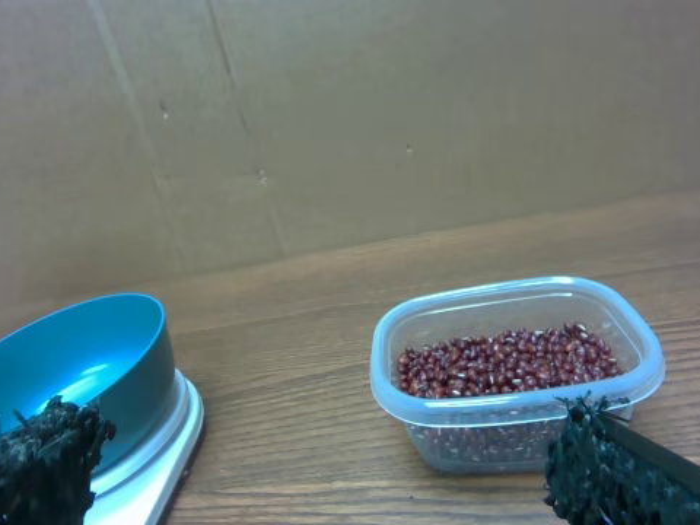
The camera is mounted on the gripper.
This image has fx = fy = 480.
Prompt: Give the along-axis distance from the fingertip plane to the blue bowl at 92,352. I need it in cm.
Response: Around 26.5 cm to go.

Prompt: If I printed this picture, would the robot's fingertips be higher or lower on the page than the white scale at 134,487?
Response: In the picture, the robot's fingertips appear higher than the white scale at 134,487.

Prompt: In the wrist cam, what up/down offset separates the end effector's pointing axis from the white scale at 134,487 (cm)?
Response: I'd say 19.6 cm down.

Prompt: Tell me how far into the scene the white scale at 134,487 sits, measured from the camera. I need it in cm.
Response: Maybe 31.2 cm.

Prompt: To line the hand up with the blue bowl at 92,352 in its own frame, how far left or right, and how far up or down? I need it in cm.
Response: The gripper should go 21.0 cm to the left and 17.1 cm down.

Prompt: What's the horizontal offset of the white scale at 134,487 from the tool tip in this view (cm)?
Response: Estimate: 13.3 cm to the left.

